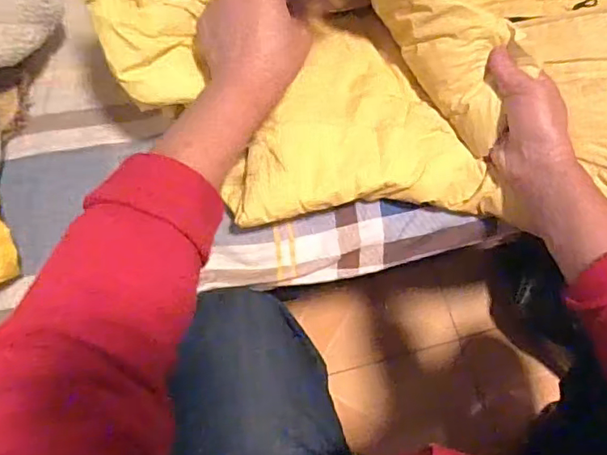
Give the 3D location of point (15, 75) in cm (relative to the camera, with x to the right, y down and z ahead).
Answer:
(-27.4, -14.8, 54.5)

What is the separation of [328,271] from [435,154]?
0.469ft

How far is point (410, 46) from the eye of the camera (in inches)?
18.35

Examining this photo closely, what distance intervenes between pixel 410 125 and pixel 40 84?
1.216ft

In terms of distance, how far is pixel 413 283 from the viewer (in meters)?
0.922

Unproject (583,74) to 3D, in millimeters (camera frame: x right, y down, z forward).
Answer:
(261, -142, 478)

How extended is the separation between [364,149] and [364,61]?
0.308 ft

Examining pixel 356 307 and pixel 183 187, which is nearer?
pixel 183 187

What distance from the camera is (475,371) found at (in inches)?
34.77

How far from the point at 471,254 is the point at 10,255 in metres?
0.682

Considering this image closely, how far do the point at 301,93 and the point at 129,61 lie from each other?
0.462ft

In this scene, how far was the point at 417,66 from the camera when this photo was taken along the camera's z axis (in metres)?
0.474

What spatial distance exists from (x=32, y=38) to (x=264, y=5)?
245 millimetres

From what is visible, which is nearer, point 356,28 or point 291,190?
point 291,190

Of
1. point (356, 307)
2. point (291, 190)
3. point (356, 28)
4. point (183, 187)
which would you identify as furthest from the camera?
point (356, 307)

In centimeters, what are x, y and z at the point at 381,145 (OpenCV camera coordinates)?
(6.9, -7.1, 46.1)

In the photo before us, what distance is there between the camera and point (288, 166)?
451 millimetres

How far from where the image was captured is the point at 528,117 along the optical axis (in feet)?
1.361

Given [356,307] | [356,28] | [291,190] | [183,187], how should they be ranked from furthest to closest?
[356,307], [356,28], [291,190], [183,187]

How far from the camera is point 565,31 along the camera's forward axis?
475 millimetres

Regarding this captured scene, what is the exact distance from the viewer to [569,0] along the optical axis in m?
0.491

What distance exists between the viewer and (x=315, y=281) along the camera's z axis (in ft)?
1.650
